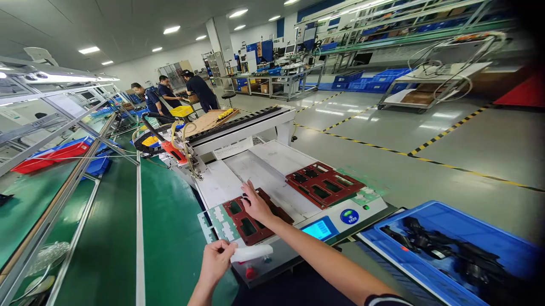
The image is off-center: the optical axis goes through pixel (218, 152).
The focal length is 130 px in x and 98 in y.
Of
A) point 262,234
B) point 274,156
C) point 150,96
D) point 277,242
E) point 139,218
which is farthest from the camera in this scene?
point 150,96

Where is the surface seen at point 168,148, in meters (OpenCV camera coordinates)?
(-0.171, -0.018, 0.461)

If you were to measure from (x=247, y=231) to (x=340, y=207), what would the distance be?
0.436m

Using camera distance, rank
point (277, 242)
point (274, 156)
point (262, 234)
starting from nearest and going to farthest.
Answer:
point (262, 234) < point (277, 242) < point (274, 156)

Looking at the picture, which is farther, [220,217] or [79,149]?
[79,149]

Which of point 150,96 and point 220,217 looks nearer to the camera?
point 220,217

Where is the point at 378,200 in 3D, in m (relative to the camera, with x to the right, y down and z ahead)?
(0.744, 0.295, 0.620)

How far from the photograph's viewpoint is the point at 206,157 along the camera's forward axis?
1223mm

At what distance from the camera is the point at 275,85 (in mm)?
3914

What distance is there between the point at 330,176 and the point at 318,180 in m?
0.063

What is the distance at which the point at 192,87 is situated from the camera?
2.676m

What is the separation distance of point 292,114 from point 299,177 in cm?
46.1

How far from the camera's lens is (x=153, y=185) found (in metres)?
1.199

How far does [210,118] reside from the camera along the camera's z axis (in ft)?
7.550

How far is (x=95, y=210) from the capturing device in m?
1.105

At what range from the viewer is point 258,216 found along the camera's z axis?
441mm

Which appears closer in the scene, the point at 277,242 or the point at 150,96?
the point at 277,242

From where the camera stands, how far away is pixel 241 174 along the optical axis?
827mm

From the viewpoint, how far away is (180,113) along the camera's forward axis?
2853 millimetres

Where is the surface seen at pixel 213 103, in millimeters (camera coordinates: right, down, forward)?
(-92, -1367, 2810)

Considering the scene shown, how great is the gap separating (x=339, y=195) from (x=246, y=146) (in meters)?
0.583

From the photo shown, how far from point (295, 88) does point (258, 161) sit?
3.948m

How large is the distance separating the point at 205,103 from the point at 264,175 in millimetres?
2698
